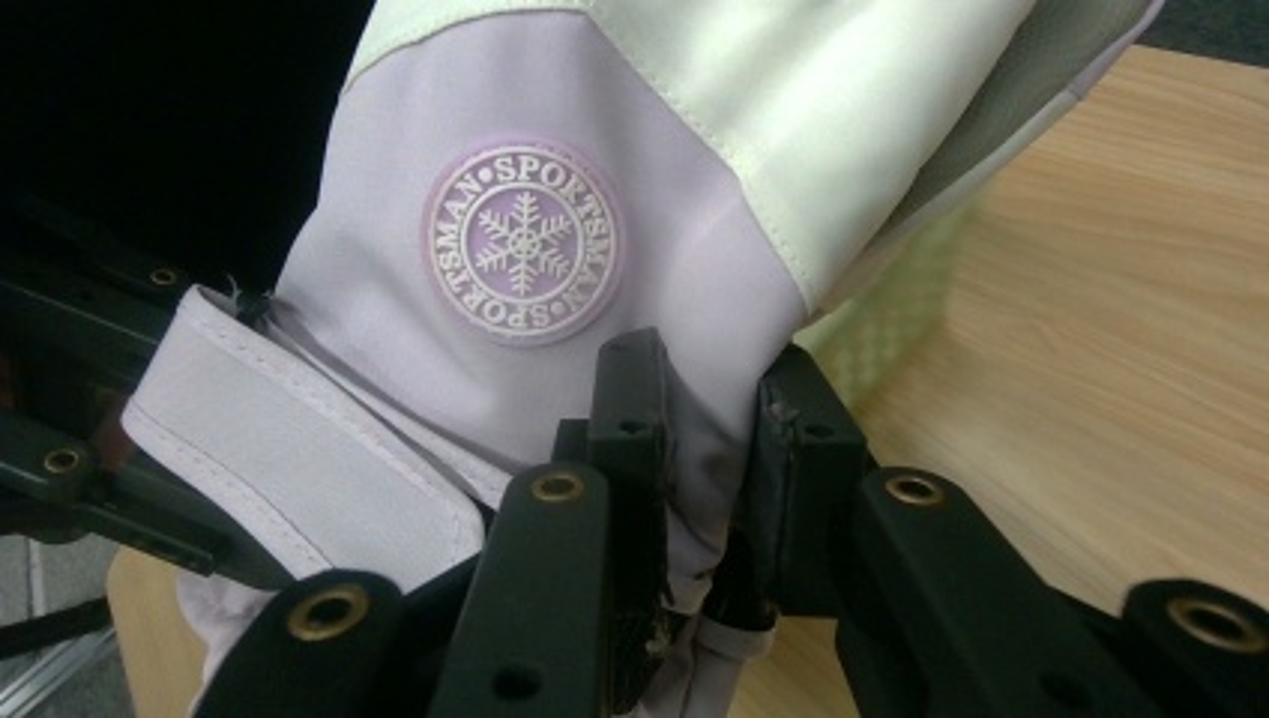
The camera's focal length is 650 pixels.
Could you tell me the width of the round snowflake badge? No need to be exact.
About 3 centimetres
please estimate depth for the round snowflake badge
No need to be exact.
About 9 centimetres
